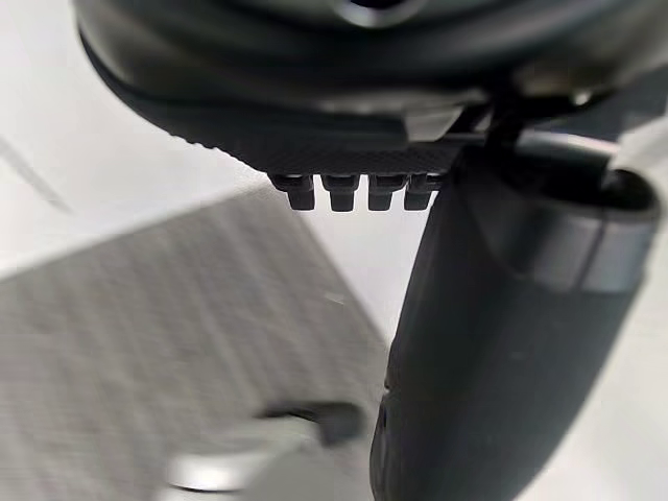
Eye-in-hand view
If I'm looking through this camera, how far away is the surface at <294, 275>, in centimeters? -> 67.6 cm
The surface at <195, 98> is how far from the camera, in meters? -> 0.049 m
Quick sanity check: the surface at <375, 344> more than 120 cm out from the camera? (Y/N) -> N
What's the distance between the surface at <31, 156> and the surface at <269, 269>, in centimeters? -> 39.6 cm
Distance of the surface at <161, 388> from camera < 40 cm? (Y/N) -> N
